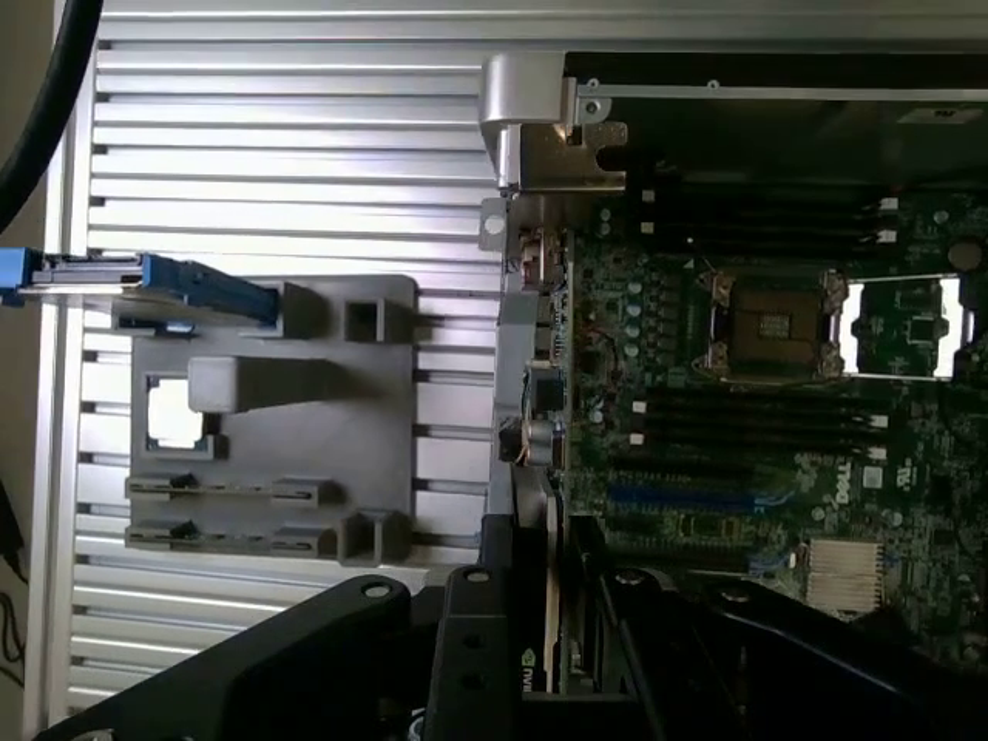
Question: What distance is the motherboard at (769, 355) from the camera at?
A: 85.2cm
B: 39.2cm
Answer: B

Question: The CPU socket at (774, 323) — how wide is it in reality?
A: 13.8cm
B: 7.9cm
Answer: B

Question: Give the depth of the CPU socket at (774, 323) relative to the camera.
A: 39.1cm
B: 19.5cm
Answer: A

